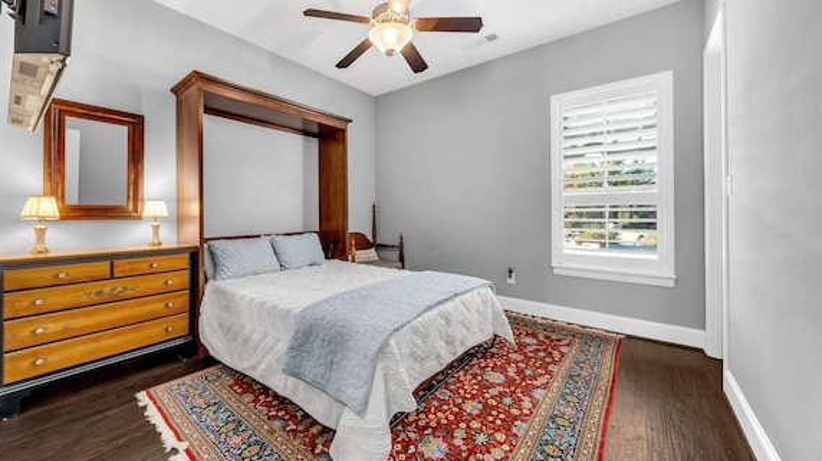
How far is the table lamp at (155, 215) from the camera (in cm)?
276.2
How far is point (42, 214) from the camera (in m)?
2.238
